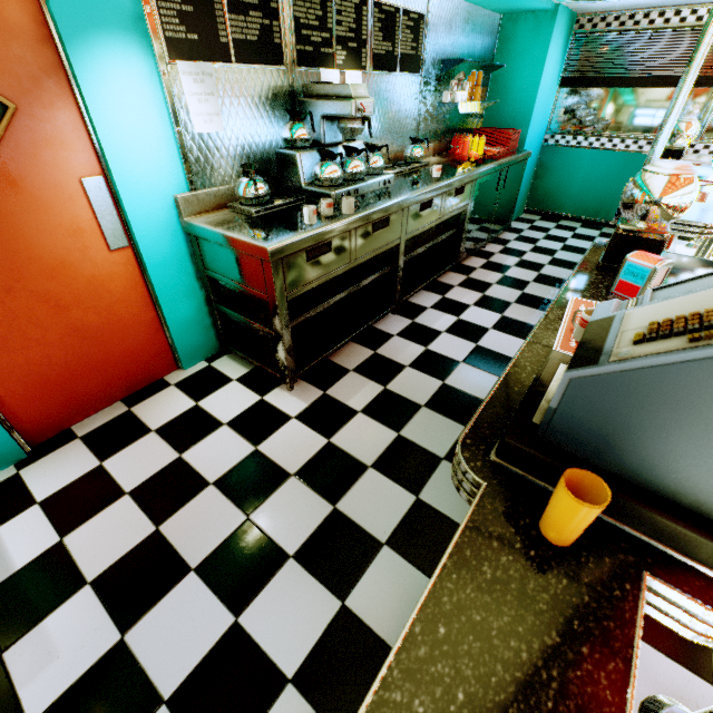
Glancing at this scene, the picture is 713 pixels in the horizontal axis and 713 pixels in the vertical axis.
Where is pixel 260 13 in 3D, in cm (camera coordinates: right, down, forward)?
(-63, -225, 234)

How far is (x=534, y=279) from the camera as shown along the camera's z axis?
438 cm

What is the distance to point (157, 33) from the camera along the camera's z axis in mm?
1950

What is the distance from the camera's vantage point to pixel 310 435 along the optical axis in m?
2.40

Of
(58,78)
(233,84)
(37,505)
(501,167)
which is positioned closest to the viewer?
(58,78)

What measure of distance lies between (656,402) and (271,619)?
1691 millimetres

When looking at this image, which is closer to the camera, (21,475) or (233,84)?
(21,475)

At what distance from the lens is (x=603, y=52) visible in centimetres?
505

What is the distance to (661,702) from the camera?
1.32 metres

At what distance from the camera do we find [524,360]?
1181 mm

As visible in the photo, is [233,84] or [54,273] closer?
[54,273]

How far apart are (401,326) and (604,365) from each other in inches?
112

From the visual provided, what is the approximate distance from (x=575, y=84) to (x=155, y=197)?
6.32m

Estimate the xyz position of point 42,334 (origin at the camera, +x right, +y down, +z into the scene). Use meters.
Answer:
(-1.87, -0.13, 2.13)

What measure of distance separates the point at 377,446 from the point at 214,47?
2693 mm

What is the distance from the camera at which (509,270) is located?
15.0 feet

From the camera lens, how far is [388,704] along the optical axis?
0.52 meters

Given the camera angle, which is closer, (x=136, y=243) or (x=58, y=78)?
(x=58, y=78)

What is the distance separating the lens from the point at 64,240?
2.04 metres

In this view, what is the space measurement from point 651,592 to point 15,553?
2584mm

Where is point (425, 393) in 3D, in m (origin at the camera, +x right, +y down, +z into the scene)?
(0.52, 0.29, 2.73)

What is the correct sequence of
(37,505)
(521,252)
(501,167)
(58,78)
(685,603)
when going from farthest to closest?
1. (521,252)
2. (501,167)
3. (37,505)
4. (58,78)
5. (685,603)

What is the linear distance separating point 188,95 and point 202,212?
0.67 metres
